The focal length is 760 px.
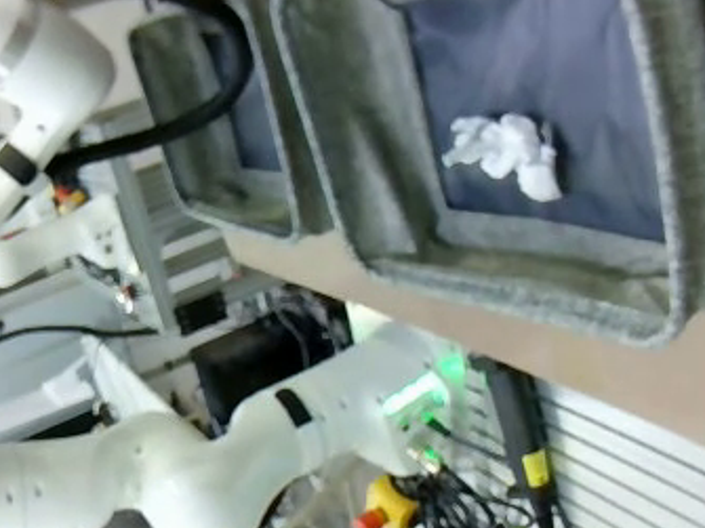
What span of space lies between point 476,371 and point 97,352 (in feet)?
6.771

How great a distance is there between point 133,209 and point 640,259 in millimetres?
1639

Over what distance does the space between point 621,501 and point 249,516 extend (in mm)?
398

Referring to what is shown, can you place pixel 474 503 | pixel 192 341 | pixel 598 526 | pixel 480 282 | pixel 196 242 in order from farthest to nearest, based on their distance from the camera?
pixel 192 341 > pixel 196 242 > pixel 474 503 > pixel 598 526 > pixel 480 282

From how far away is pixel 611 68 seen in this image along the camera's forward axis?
408 millimetres

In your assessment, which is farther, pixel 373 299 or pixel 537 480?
pixel 537 480

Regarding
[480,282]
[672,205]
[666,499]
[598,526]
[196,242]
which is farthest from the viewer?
[196,242]

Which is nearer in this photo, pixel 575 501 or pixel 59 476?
pixel 59 476

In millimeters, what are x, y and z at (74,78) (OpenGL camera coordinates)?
(-246, 174, -658)

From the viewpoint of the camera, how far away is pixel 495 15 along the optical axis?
46.5cm

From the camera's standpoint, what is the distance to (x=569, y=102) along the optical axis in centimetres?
44.6

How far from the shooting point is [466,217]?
0.563m

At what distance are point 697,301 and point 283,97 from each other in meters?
0.363

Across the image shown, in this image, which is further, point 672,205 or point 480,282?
point 480,282

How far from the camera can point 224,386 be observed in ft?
10.160

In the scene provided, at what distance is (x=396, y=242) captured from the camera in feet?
1.890

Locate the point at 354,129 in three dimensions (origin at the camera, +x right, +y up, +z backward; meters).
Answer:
(0.003, 0.099, -0.565)

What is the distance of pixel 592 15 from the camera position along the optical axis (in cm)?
40.4

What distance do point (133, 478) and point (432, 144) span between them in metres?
0.485

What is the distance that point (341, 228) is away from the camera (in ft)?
1.854

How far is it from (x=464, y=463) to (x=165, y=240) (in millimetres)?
1473

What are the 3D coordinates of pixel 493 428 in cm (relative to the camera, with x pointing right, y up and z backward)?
(16.5, -18.4, -86.6)

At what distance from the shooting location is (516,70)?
0.472 m
